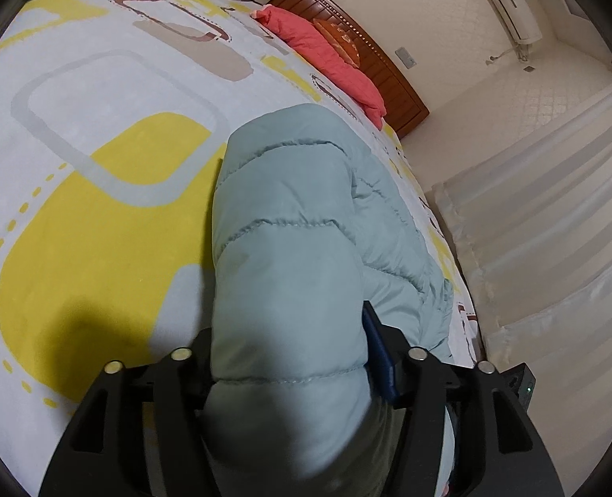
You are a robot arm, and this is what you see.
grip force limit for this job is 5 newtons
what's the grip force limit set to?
the grip force limit is 5 newtons.
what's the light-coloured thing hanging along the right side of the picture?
a curtain
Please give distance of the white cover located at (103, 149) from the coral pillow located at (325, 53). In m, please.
1.202 m
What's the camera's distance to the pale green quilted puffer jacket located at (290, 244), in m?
0.089 m
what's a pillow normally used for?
it's used to rest your head on when you're sleeping or lying down.
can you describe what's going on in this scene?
a black gripper is up close to a pale grey-green quilted item on a bed. the bedding has a yellow, grey and white pattern, and there's something red and orange near a brown headboard at the far end. a light curtain hangs on the right.
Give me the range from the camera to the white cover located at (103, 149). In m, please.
0.100 m
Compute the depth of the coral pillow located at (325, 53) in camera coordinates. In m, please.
0.900 m
